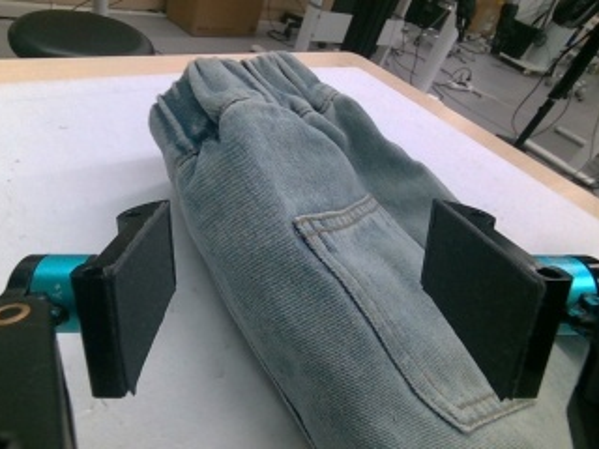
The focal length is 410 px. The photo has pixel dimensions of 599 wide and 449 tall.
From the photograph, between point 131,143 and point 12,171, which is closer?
point 12,171

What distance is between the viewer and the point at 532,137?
2.686 meters

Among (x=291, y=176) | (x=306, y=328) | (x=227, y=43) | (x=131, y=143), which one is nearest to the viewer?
(x=306, y=328)

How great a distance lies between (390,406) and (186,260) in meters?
0.119

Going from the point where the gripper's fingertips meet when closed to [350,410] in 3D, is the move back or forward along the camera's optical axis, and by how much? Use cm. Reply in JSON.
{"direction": "forward", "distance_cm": 2.0}

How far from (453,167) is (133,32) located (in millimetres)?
883

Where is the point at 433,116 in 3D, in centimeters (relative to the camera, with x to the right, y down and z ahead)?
(16.0, -13.0, 50.4)

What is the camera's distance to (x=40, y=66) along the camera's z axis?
0.301 m

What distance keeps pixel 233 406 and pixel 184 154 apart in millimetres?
110

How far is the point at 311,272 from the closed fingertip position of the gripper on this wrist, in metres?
0.035

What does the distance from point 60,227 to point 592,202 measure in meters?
0.534

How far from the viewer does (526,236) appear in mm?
354

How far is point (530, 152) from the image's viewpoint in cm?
251.7

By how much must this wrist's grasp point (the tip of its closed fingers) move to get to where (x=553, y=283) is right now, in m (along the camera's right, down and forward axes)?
(0.043, 0.004, -0.040)

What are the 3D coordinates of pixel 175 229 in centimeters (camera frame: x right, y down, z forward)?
(-6.8, 0.3, 21.6)

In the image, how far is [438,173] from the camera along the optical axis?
1.272 feet

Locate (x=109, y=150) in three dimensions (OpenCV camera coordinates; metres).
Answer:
(-0.121, -0.047, 0.247)

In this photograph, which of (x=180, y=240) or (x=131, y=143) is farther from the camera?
(x=131, y=143)

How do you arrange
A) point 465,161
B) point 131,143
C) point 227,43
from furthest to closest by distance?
point 227,43
point 465,161
point 131,143

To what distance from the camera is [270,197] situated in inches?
6.32

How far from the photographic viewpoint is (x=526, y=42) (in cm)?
372.0

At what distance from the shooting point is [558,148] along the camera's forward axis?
2656 mm

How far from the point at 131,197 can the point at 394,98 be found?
0.384m

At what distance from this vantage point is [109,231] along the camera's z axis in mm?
199

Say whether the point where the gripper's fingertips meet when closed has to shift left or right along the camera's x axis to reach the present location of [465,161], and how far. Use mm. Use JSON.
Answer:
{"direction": "right", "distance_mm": 167}

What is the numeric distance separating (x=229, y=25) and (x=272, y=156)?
2534 mm
